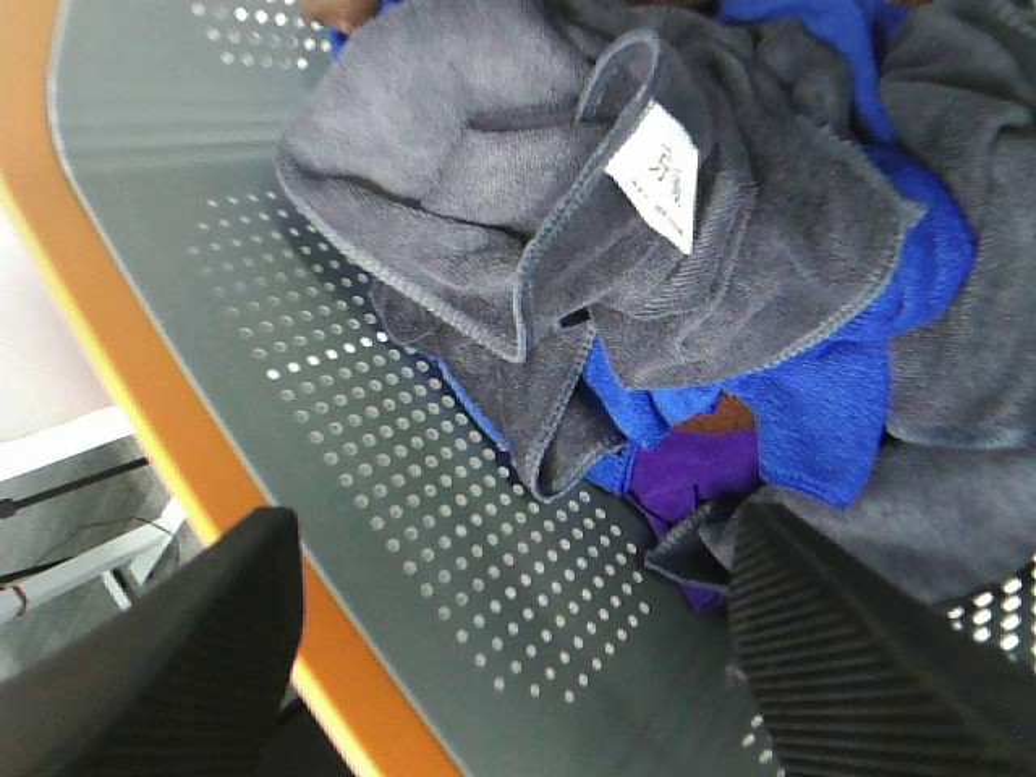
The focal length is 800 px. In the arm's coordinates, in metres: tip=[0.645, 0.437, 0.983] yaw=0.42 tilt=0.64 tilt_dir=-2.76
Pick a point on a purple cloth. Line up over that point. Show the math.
Purple cloth: at (698, 476)
Spot straight below the gripper: (833, 314)
Gap right in the image ≈ -0.054 m
Gap up in the image ≈ -0.094 m
Image right, in the arm's axes = (cos(yaw), sin(yaw)) = (cos(0.42), sin(0.42)) = (0.913, 0.408)
Image up, in the arm's axes = (-sin(yaw), cos(yaw)) = (-0.408, 0.913)
Move = gap right × image right + gap up × image up = -0.054 × (0.913, 0.408) + (-0.094) × (-0.408, 0.913) = (-0.011, -0.108) m
New position = tip + move = (0.645, 0.437) + (-0.011, -0.108) = (0.634, 0.329) m
Length of the move = √((-0.011)² + (-0.108)²) = 0.109 m
Lined up already (within 0.02 m)? 0.109 ≥ 0.02, so no
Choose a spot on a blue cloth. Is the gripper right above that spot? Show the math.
Blue cloth: at (810, 421)
Spot straight below the gripper: (833, 314)
Gap right in the image ≈ -0.004 m
Gap up in the image ≈ -0.041 m
Image right, in the arm's axes = (cos(yaw), sin(yaw)) = (cos(0.42), sin(0.42)) = (0.913, 0.408)
Image up, in the arm's axes = (-sin(yaw), cos(yaw)) = (-0.408, 0.913)
Move = gap right × image right + gap up × image up = -0.004 × (0.913, 0.408) + (-0.041) × (-0.408, 0.913) = (0.013, -0.039) m
New position = tip + move = (0.645, 0.437) + (0.013, -0.039) = (0.658, 0.398) m
Length of the move = √(0.013² + (-0.039)²) = 0.041 m
Lined up (within 0.02 m)? 0.041 ≥ 0.02, so no
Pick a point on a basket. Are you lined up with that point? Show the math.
Basket: at (405, 486)
Spot straight below the gripper: (833, 314)
Gap right in the image ≈ -0.138 m
Gap up in the image ≈ -0.086 m
Image right, in the arm's axes = (cos(yaw), sin(yaw)) = (cos(0.42), sin(0.42)) = (0.913, 0.408)
Image up, in the arm's axes = (-sin(yaw), cos(yaw)) = (-0.408, 0.913)
Move = gap right × image right + gap up × image up = -0.138 × (0.913, 0.408) + (-0.086) × (-0.408, 0.913) = (-0.091, -0.135) m
New position = tip + move = (0.645, 0.437) + (-0.091, -0.135) = (0.554, 0.302) m
Length of the move = √((-0.091)² + (-0.135)²) = 0.163 m
Lined up (within 0.02 m)? 0.163 ≥ 0.02, so no
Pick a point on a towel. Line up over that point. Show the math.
Towel: at (470, 178)
Spot straight below the gripper: (833, 314)
Gap right in the image ≈ -0.111 m
Gap up in the image ≈ 0.035 m
Image right, in the arm's axes = (cos(yaw), sin(yaw)) = (cos(0.42), sin(0.42)) = (0.913, 0.408)
Image up, in the arm's axes = (-sin(yaw), cos(yaw)) = (-0.408, 0.913)
Move = gap right × image right + gap up × image up = -0.111 × (0.913, 0.408) + 0.035 × (-0.408, 0.913) = (-0.116, -0.013) m
New position = tip + move = (0.645, 0.437) + (-0.116, -0.013) = (0.529, 0.424) m
Length of the move = √((-0.116)² + (-0.013)²) = 0.117 m
Lined up already (within 0.02 m)? 0.117 ≥ 0.02, so no
